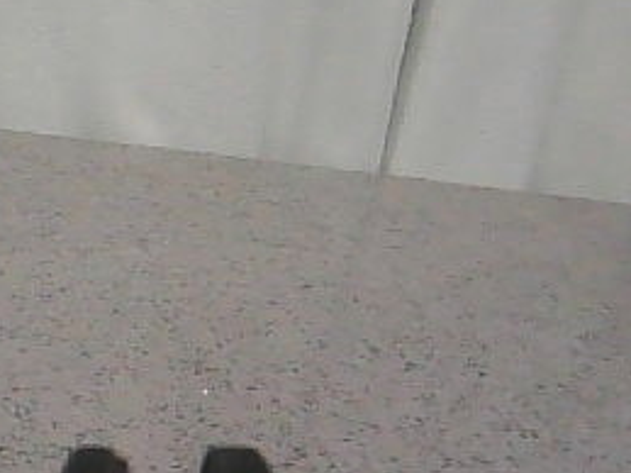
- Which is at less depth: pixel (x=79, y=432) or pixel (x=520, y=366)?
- pixel (x=79, y=432)
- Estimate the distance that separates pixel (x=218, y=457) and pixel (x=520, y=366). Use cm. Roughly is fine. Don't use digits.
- forty centimetres
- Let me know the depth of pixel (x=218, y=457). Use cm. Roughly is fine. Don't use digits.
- eleven centimetres
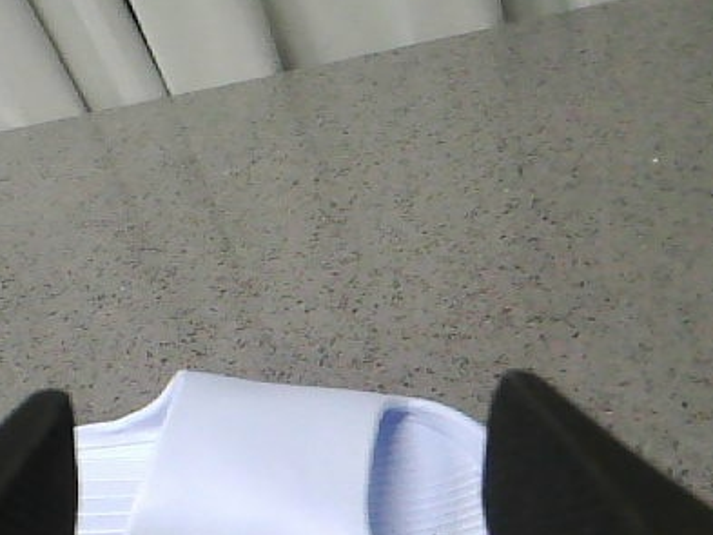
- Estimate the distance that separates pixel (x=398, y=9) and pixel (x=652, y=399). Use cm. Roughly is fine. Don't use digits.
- thirty-eight centimetres
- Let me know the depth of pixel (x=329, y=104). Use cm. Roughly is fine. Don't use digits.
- sixty-one centimetres
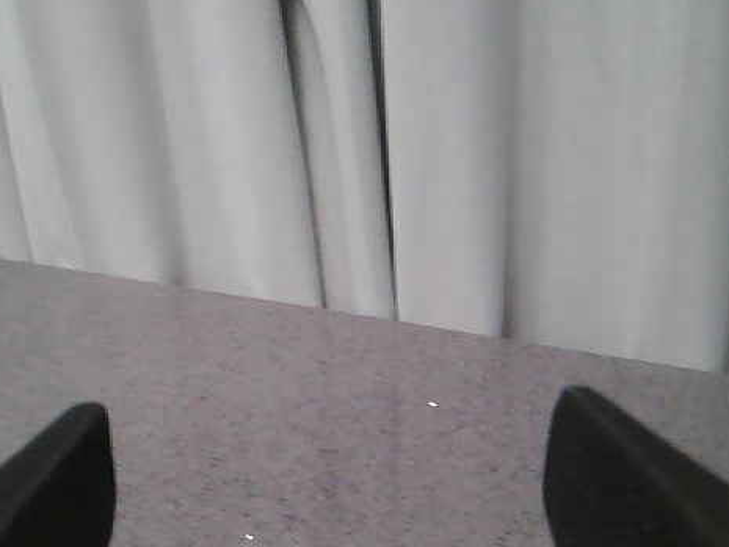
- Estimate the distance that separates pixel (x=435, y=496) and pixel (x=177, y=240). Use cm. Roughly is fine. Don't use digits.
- forty-two centimetres
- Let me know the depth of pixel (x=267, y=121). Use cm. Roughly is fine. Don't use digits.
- sixty-six centimetres
